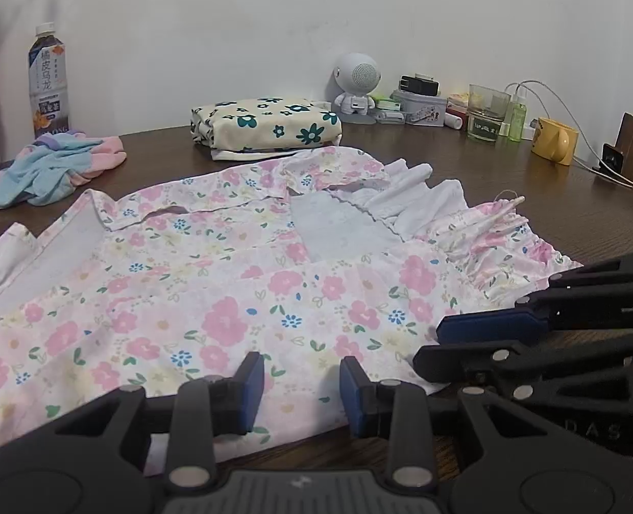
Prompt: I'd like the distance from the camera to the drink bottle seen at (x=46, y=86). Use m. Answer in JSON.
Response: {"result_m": 0.406}

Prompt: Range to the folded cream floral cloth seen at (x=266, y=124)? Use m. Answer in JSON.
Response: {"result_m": 0.421}

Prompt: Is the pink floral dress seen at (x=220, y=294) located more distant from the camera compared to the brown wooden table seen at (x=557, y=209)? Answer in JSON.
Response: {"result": false}

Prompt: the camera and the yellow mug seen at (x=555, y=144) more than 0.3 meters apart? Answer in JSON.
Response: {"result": true}

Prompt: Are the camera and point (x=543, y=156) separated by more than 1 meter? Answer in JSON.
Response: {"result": false}

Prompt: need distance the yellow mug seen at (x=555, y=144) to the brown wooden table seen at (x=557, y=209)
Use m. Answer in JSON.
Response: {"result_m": 0.314}

